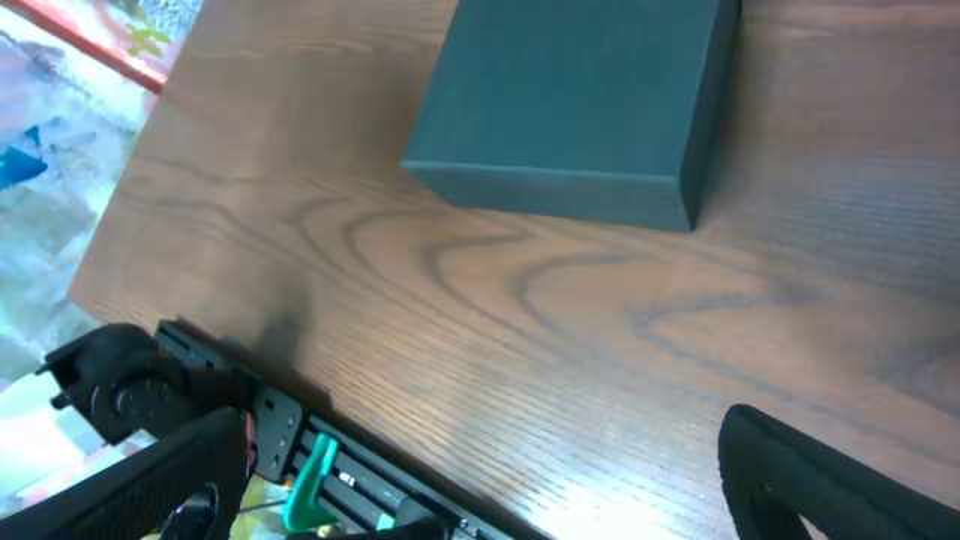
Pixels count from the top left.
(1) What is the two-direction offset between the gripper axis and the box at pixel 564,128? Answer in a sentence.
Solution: Move the gripper 5.5 cm right and 2.3 cm up.
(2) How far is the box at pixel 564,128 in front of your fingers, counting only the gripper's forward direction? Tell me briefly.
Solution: Around 24.6 cm to go.
